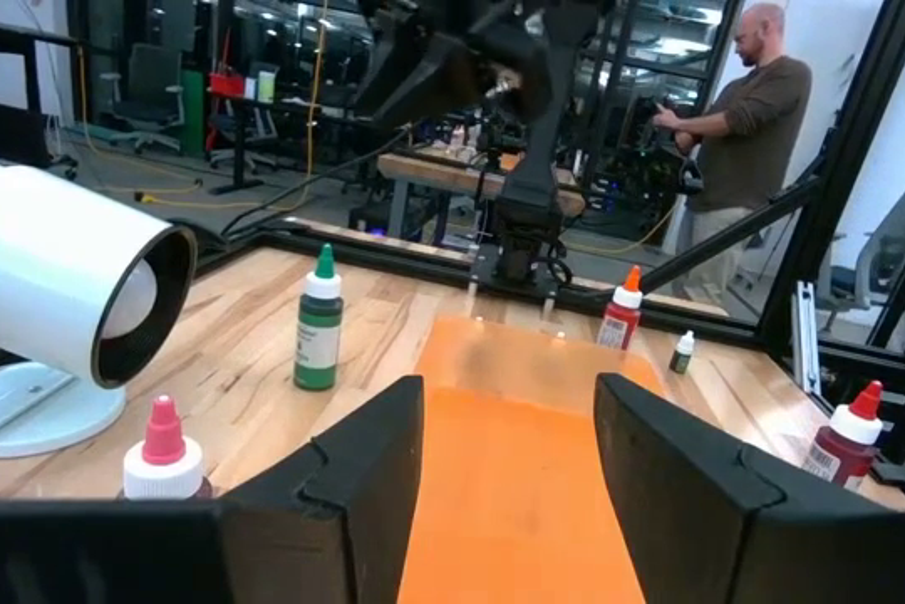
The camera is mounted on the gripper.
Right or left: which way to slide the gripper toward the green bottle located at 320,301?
From what I can see, left.
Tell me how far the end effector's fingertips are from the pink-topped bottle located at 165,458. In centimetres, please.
Around 16 cm to the pink-topped bottle located at 165,458.
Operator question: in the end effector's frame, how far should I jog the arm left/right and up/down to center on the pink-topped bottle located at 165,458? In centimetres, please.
The in-plane displacement from the gripper axis to the pink-topped bottle located at 165,458 amounts to 12 cm left and 7 cm down.
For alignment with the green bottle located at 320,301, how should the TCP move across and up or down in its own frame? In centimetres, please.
In the end effector's frame, pointing the fingers straight at the green bottle located at 320,301 calls for a shift of 12 cm left and 8 cm down.
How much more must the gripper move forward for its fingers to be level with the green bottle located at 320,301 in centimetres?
30 cm more.
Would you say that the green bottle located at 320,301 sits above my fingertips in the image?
Yes.
